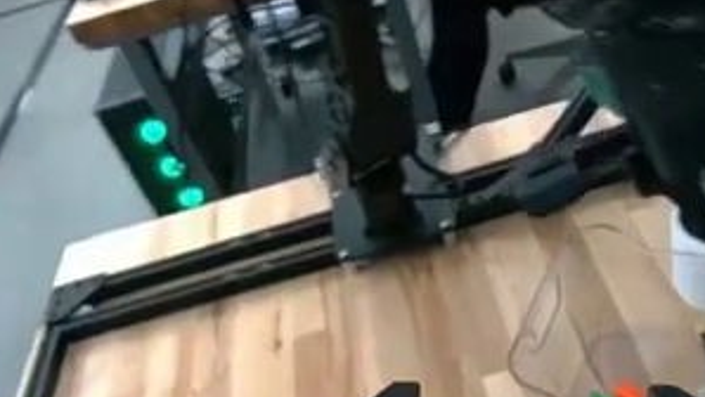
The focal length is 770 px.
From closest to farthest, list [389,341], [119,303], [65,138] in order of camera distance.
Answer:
[389,341], [119,303], [65,138]

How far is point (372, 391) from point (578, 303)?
0.20m

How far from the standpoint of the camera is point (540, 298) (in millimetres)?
689

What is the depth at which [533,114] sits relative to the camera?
938 millimetres

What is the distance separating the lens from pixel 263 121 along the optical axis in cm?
276.0

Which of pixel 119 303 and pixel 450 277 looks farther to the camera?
pixel 119 303

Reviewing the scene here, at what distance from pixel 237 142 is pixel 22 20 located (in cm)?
317.0

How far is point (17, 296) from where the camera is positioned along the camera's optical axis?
8.867 ft

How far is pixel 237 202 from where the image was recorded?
0.98 meters

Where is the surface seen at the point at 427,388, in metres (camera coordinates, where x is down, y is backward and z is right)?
(0.164, -0.647, 0.064)

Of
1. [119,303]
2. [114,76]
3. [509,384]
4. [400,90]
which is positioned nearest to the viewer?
[509,384]

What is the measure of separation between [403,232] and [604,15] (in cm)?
47.6

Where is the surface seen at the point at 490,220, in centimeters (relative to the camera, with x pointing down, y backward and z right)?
(2.4, -80.7, 14.8)

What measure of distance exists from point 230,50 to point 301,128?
0.47m

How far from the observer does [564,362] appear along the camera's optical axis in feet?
2.04

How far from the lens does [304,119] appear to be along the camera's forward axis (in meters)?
2.74

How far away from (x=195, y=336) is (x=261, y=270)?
0.10 metres

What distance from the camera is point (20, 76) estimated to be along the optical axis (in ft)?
14.22

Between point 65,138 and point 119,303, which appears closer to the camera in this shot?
point 119,303

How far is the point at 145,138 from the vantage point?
7.735 ft

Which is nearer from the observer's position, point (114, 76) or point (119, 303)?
point (119, 303)

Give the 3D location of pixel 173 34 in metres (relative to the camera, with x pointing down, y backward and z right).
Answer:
(-0.408, -2.101, -0.439)

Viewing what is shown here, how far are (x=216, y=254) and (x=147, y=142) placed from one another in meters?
1.57
